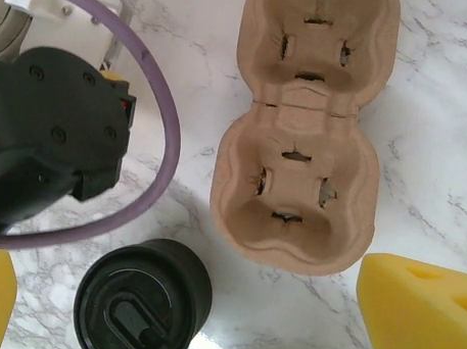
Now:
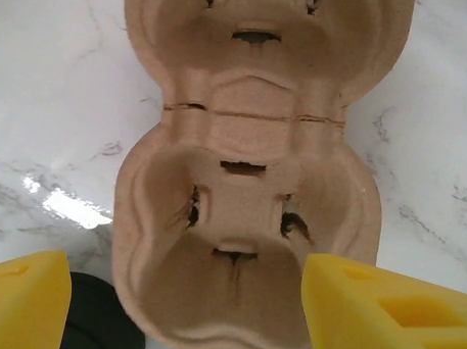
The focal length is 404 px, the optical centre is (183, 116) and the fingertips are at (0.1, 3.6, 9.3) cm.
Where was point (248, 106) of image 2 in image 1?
[301, 102]
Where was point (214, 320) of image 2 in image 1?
[270, 238]
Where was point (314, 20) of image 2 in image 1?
[344, 69]
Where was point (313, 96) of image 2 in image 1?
[339, 102]
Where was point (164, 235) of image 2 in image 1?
[243, 184]
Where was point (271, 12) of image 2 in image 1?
[319, 63]
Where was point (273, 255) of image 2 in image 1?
[313, 220]
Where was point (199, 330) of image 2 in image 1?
[261, 243]
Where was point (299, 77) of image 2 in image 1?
[332, 90]
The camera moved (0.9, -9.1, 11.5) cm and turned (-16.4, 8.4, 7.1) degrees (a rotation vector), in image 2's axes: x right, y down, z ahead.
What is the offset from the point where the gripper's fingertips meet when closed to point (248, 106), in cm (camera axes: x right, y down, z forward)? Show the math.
In image 1: (301, 102)
Lens distortion: small
With the camera's turn undone = (301, 102) rotated by (16.4, -8.4, -7.1) degrees = (234, -27)
Disparity in y = -27 - 106 = -133 px
Pixels from centre = -27 - 116 = -143 px
Depth = (focal length * move down - pixels from centre * move ahead) / disparity = (404 * (-9.1) - (-143) * 11.5) / (-133) = (-3676.4 - (-1644.5)) / (-133) = -2031.9 / (-133) = 15.3 cm
Right of the camera = (x - centre x) * depth / focal length = (248 - 183) * 15.3 / 404 = 2.5 cm
Down from the camera = (y - centre y) * depth / focal length = (106 - 116) * 15.3 / 404 = -0.4 cm
Offset = (right, down, depth) - fingertips = (2.5, -0.4, 15.3) - (0.1, 3.6, 9.3) = (2.4, -4.0, 6.0) cm
Between the fingers? no
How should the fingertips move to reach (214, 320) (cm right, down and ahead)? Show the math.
In image 1: (270, 238)
Lens distortion: small
With the camera's turn undone = (270, 238) rotated by (16.4, -8.4, -7.1) degrees = (214, 110)
Disparity in y = 110 - 320 = -210 px
Pixels from centre = 110 - 116 = -6 px
Depth = (focal length * move down - pixels from centre * move ahead) / disparity = (404 * (-9.1) - (-6) * 11.5) / (-210) = (-3676.4 - (-69)) / (-210) = -3607.4 / (-210) = 17.2 cm
Right of the camera = (x - centre x) * depth / focal length = (214 - 183) * 17.2 / 404 = 1.3 cm
Down from the camera = (y - centre y) * depth / focal length = (320 - 116) * 17.2 / 404 = 8.7 cm
Offset = (right, down, depth) - fingertips = (1.3, 8.7, 17.2) - (0.1, 3.6, 9.3) = (1.2, 5.1, 7.9) cm
Between the fingers? no
